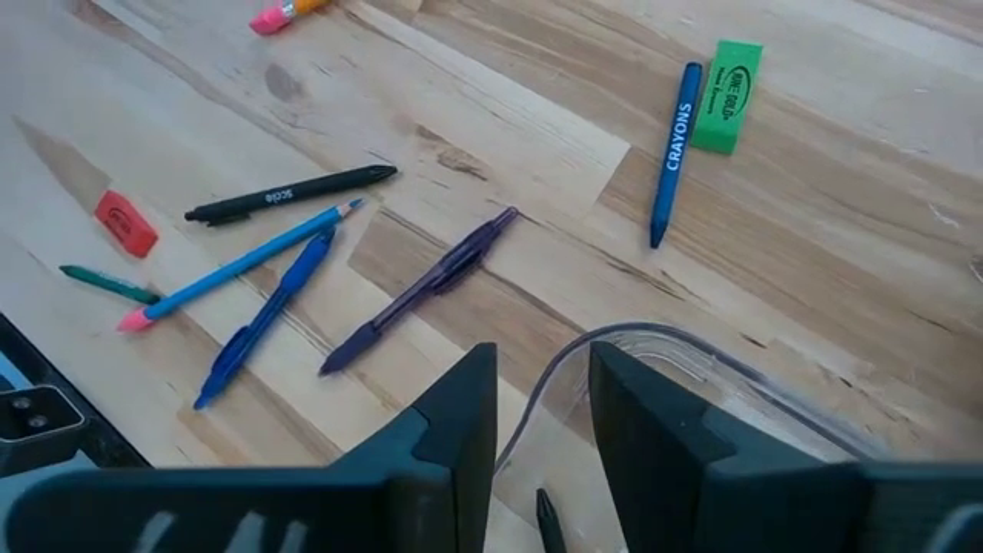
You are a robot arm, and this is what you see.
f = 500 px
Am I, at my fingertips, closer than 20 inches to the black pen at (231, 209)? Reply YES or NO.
YES
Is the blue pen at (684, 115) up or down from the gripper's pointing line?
It's up in the gripper's frame.
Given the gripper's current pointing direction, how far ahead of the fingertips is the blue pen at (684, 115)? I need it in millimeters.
About 149 millimeters, forward only.
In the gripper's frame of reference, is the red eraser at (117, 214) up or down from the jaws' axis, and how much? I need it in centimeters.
Move 2.2 centimeters down.
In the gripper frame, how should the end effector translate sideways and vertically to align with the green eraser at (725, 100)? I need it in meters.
It's 0.091 meters right and 0.052 meters up.
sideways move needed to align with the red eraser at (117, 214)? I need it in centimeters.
About 27.2 centimeters left.
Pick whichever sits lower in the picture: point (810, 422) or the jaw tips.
Point (810, 422) is lower in the picture.
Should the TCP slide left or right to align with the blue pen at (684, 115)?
I'd say right.
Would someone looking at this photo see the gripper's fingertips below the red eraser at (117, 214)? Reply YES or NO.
YES.
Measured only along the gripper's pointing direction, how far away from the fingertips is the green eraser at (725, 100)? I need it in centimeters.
Estimated 14.5 centimeters.
